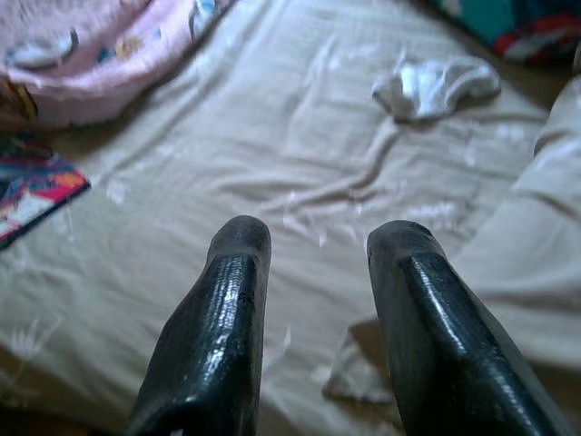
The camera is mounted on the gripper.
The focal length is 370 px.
### What is the depth value of the spot at pixel (283,277) in cm? Tell me briefly.
42.3 cm, roughly.

### What is the depth value of the cloth at (435,85) in cm? Tell me briefly.
62.0 cm, roughly.

### What is the depth value of the spot at pixel (291,220) in cm? Tell me briefly.
47.8 cm, roughly.

